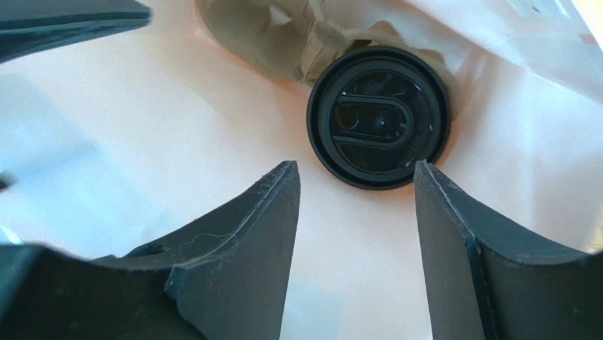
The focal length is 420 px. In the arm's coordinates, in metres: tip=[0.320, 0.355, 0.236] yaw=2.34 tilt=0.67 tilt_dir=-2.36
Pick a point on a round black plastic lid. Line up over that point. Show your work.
Round black plastic lid: pixel (379, 118)
Going straight down, the gripper lands at: (361, 112)
Error right in the picture ~ 0.011 m
Error up in the picture ~ -0.004 m
Picture right, in the arm's axes = (cos(yaw), sin(yaw)) = (cos(2.34), sin(2.34)) = (-0.696, 0.718)
Picture up, in the arm's axes = (-sin(yaw), cos(yaw)) = (-0.718, -0.696)
Move = error right * picture right + error up * picture up = 0.011 * (-0.696, 0.718) + (-0.004) * (-0.718, -0.696) = (-0.005, 0.011) m
New position = tip + move = (0.320, 0.355) + (-0.005, 0.011) = (0.315, 0.366) m
Distance to move = sqrt((-0.005)**2 + 0.011**2) = 0.012 m
Lined up already (within 0.02 m)? 0.012 < 0.02, so yes
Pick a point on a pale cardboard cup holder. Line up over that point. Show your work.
Pale cardboard cup holder: pixel (260, 35)
Going straight down, the gripper lands at: (361, 112)
Error right in the picture ~ -0.081 m
Error up in the picture ~ 0.046 m
Picture right, in the arm's axes = (cos(yaw), sin(yaw)) = (cos(2.34), sin(2.34)) = (-0.696, 0.718)
Picture up, in the arm's axes = (-sin(yaw), cos(yaw)) = (-0.718, -0.696)
Move = error right * picture right + error up * picture up = -0.081 * (-0.696, 0.718) + 0.046 * (-0.718, -0.696) = (0.023, -0.090) m
New position = tip + move = (0.320, 0.355) + (0.023, -0.090) = (0.343, 0.265) m
Distance to move = sqrt(0.023**2 + (-0.090)**2) = 0.093 m
Lined up already (within 0.02 m)? 0.093 >= 0.02, so no
